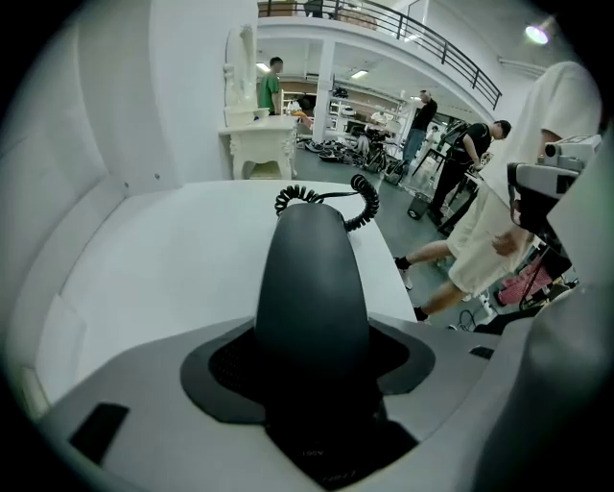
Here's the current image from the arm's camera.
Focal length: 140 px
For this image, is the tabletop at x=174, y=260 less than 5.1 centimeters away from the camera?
no
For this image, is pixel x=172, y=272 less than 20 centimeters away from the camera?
yes
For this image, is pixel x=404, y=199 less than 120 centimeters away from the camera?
no
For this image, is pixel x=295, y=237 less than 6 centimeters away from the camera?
no
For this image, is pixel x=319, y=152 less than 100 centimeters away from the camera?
no
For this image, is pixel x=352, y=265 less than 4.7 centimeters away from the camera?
no
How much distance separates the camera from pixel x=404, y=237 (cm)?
125.8
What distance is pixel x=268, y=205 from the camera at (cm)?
19.9
